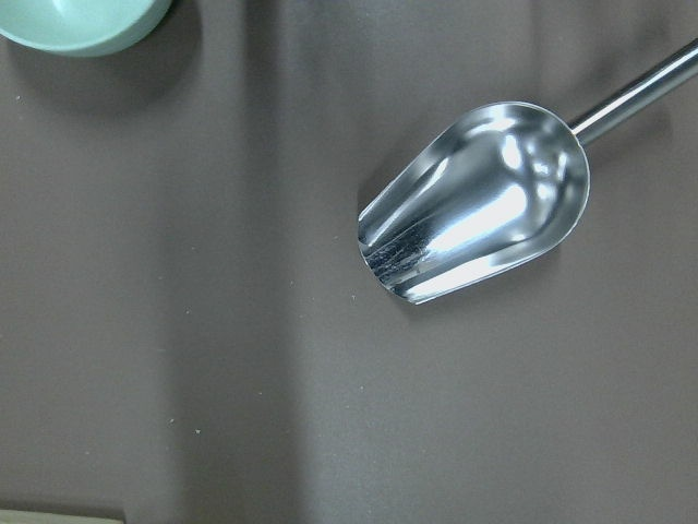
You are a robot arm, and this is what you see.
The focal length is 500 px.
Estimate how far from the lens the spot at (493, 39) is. Roughly 34.3 cm.
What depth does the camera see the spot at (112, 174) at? Roughly 34.7 cm.
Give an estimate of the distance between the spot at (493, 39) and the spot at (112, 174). Roughly 27.6 cm.
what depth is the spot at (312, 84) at Roughly 34.5 cm.
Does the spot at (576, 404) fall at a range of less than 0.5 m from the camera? Yes.
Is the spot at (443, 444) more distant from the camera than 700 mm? No.
